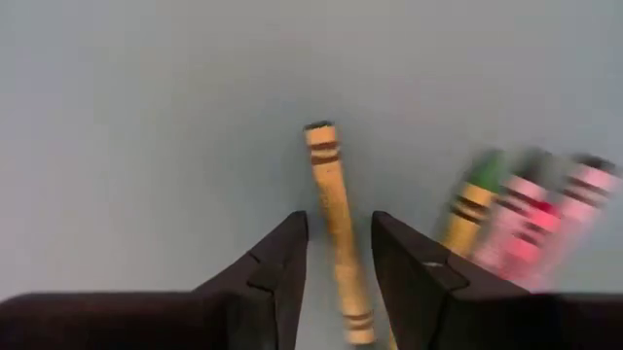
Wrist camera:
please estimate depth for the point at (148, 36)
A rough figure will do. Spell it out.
nine centimetres
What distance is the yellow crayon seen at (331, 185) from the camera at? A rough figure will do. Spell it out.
ten centimetres
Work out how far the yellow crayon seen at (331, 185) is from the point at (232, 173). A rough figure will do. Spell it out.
three centimetres
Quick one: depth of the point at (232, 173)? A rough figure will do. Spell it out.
ten centimetres
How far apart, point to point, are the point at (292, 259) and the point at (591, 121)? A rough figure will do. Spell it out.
eleven centimetres
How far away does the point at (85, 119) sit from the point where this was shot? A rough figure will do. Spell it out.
nine centimetres
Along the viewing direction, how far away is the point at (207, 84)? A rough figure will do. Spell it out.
nine centimetres
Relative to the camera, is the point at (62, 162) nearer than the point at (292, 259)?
no
